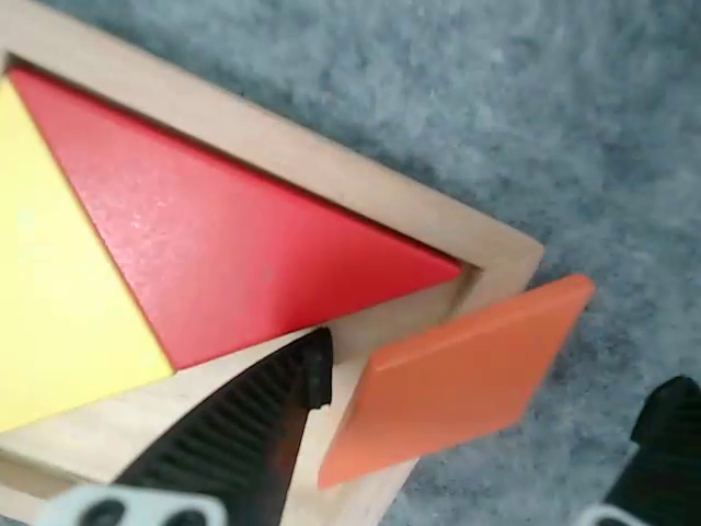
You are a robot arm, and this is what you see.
From where this photo was taken, how far away is the spot at pixel 29,82 (metres)?
about 0.093 m
distance from camera to the spot at pixel 56,297 (metres)?
about 0.110 m
Depth to the spot at pixel 470,263, please. In metres, please.
about 0.114 m
